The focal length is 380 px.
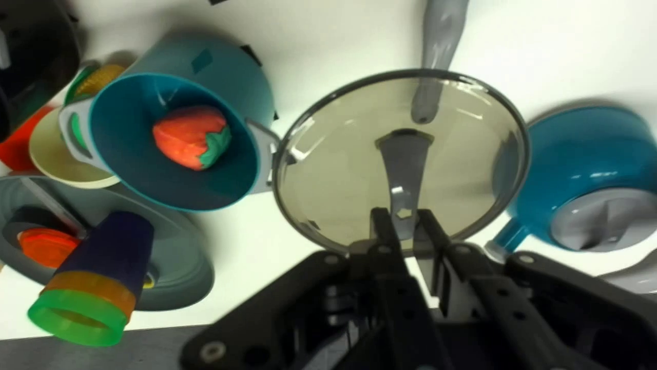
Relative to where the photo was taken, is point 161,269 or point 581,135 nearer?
point 581,135

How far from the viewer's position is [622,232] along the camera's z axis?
0.962 ft

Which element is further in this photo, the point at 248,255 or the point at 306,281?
the point at 248,255

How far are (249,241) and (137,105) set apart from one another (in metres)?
0.210

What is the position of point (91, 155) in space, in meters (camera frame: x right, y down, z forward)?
(-0.166, -0.021, 0.262)

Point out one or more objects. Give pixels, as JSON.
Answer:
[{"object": "lid", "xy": [339, 160]}]

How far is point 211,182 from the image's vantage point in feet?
0.999

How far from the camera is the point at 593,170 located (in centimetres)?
27.7

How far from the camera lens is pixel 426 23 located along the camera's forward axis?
0.803 feet

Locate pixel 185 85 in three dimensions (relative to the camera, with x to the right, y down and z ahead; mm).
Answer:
(-116, -81, 302)

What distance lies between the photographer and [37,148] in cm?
28.7

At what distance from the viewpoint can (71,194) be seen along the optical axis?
0.381m

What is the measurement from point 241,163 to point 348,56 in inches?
4.64

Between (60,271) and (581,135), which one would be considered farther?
(60,271)

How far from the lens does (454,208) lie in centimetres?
17.6

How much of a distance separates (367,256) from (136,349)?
1130 mm

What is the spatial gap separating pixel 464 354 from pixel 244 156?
9.79 inches

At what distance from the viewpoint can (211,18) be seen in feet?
0.894
